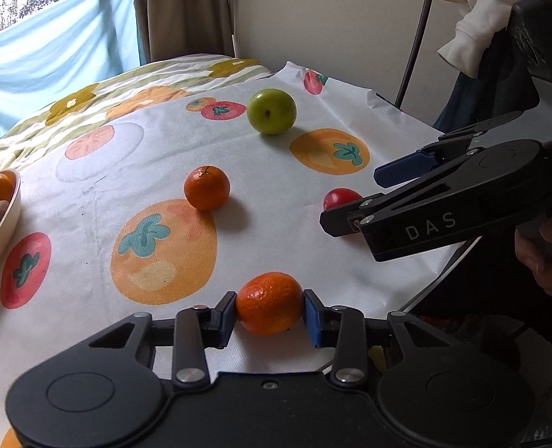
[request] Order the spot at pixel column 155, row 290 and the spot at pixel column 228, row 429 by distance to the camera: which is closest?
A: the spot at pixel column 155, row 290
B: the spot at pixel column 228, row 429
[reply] B
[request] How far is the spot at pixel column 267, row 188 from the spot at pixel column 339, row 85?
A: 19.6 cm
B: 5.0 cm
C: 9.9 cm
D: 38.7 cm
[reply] A
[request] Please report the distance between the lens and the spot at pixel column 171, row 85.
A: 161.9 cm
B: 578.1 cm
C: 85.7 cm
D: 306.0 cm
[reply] C
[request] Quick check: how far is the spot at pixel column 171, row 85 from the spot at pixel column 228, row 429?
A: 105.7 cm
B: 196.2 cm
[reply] A
